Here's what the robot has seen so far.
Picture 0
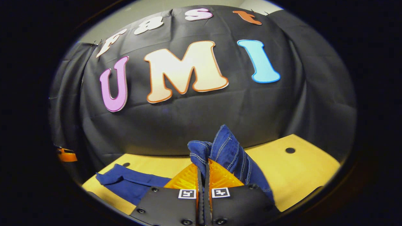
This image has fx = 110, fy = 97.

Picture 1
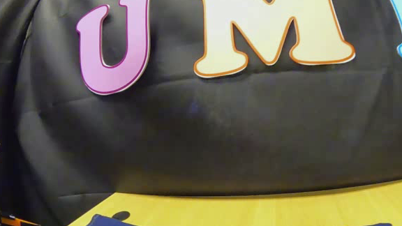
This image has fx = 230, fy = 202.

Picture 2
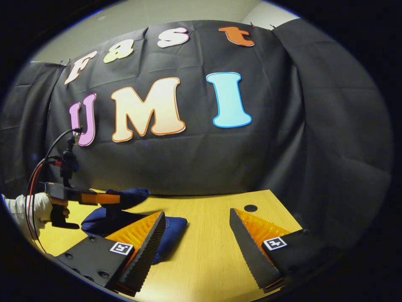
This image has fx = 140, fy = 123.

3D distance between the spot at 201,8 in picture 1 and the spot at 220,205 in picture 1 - 550 mm.
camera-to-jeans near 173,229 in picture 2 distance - 360 mm.
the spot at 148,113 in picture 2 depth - 553 mm.
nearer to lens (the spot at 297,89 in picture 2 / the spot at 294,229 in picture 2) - The spot at 294,229 in picture 2.
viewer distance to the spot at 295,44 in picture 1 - 439 mm.
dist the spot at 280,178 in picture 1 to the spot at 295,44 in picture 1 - 357 mm.
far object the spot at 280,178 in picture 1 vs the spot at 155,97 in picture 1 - The spot at 155,97 in picture 1.
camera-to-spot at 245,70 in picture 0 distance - 404 mm.
